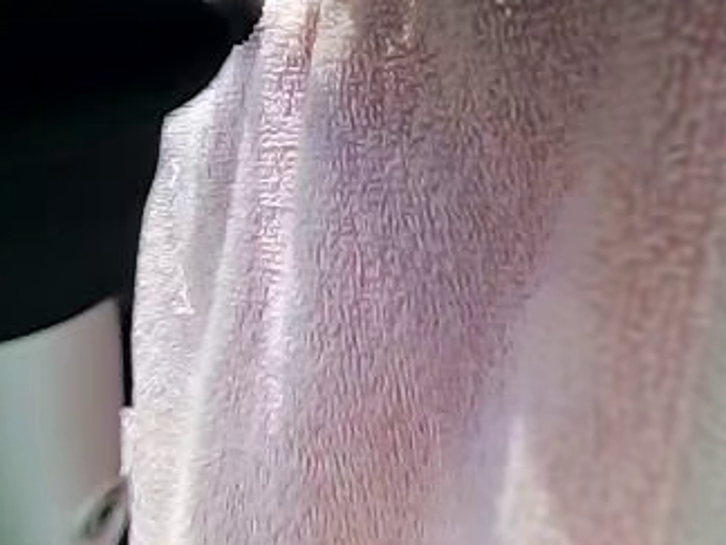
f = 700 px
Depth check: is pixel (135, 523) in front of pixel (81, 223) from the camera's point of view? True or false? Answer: false
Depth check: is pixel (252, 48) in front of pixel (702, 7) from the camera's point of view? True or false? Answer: false
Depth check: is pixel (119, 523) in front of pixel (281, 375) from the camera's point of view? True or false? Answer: true
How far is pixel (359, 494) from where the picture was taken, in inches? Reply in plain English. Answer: The camera is 5.4 inches from pixel (359, 494).
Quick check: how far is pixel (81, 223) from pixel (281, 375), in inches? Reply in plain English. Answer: approx 2.4 inches
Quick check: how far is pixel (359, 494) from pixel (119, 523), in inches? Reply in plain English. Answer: Estimated: 1.8 inches.
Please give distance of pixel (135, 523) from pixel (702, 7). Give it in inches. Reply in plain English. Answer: 6.4 inches
